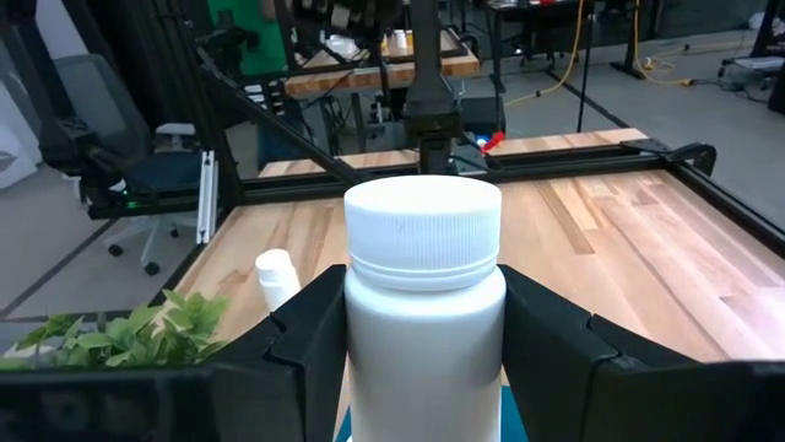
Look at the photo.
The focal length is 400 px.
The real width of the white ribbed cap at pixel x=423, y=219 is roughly 3.0 centimeters.
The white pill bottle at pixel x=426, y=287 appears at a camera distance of 7.7 centimeters.
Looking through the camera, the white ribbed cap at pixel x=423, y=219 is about 7.4 centimeters away.
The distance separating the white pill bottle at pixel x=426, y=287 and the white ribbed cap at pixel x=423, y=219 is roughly 1.4 centimeters.
